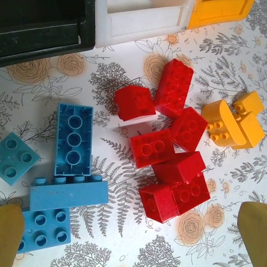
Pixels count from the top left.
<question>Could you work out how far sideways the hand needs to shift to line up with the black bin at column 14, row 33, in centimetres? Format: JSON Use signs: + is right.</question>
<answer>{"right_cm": -8.8}</answer>
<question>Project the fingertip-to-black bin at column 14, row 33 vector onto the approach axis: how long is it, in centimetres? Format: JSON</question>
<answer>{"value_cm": 11.1}</answer>
